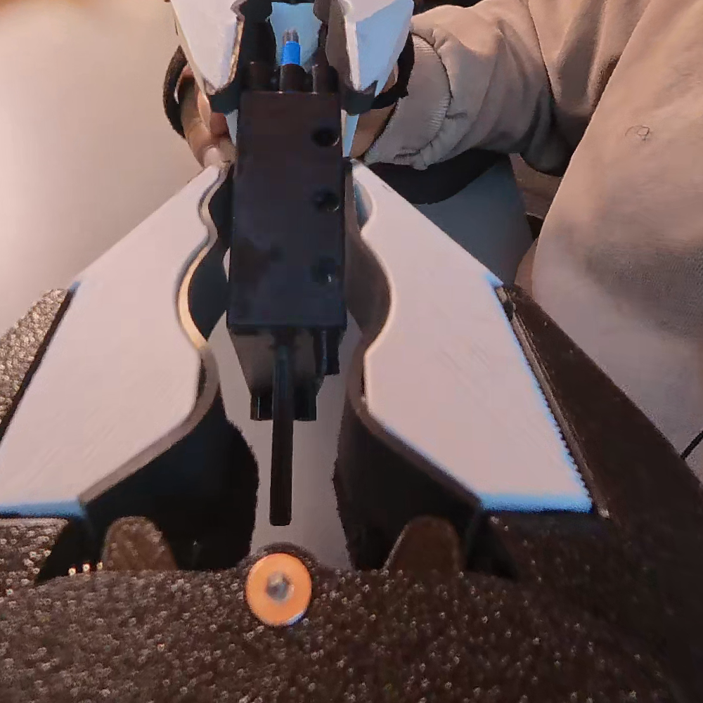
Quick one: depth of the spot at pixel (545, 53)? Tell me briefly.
Roughly 367 millimetres.
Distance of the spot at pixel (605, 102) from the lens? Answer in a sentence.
The spot at pixel (605, 102) sits about 299 millimetres away.
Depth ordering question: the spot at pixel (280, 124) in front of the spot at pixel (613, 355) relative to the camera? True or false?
True
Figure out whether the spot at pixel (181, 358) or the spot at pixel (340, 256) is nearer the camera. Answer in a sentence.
The spot at pixel (181, 358) is closer.
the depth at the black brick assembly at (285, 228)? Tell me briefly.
116 millimetres.
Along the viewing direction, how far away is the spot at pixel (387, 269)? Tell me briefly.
Around 100 millimetres.
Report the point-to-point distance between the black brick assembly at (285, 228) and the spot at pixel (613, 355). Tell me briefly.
Estimated: 193 millimetres.
